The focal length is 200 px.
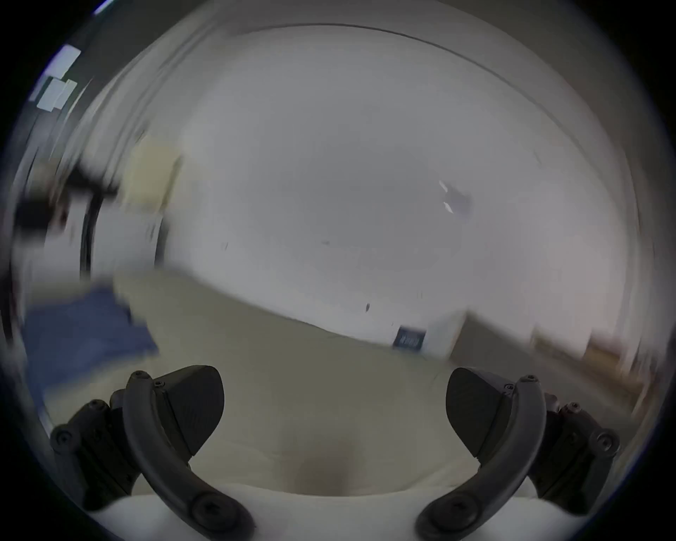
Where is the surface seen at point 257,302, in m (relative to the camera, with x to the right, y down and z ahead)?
(-0.509, 0.196, 1.184)

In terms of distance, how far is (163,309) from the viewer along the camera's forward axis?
72.3cm

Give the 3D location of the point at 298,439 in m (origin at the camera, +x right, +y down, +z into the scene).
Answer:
(-0.095, 0.398, 0.357)

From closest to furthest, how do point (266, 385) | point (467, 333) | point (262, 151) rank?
point (266, 385)
point (467, 333)
point (262, 151)

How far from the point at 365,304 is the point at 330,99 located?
1389mm

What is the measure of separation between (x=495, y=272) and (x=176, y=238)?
2.31 metres

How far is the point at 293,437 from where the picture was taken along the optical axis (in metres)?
0.36

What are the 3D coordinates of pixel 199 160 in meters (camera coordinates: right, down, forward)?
(-1.096, -0.875, 1.173)

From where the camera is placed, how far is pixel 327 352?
0.86 metres

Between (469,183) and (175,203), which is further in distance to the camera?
(175,203)

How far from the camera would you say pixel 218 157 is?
1155 millimetres

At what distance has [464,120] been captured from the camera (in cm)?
96.2

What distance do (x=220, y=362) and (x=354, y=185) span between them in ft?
3.54

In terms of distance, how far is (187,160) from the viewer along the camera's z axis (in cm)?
118.6

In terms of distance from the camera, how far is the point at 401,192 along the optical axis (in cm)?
105.7

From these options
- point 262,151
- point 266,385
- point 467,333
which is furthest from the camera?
point 262,151

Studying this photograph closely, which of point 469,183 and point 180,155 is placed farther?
point 180,155

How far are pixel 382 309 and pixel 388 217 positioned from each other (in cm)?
52.6

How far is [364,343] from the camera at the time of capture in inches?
40.58

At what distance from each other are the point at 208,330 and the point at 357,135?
1.33m

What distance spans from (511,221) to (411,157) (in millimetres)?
796

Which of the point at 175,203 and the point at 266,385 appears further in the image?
the point at 175,203

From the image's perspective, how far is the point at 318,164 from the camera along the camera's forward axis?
109.2 cm
